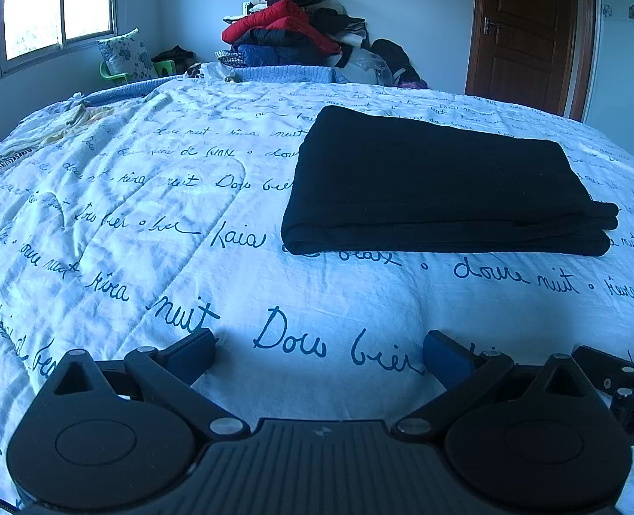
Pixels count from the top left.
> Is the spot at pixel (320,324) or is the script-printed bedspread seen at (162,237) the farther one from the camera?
The script-printed bedspread seen at (162,237) is more distant.
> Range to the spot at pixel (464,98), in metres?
Close to 0.58 metres.
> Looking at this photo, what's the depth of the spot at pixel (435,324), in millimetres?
Around 151 millimetres.
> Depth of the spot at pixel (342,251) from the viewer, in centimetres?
Approximately 19 centimetres.
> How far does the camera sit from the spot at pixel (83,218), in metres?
Estimated at 0.24 metres.
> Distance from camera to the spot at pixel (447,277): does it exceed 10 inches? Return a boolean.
False
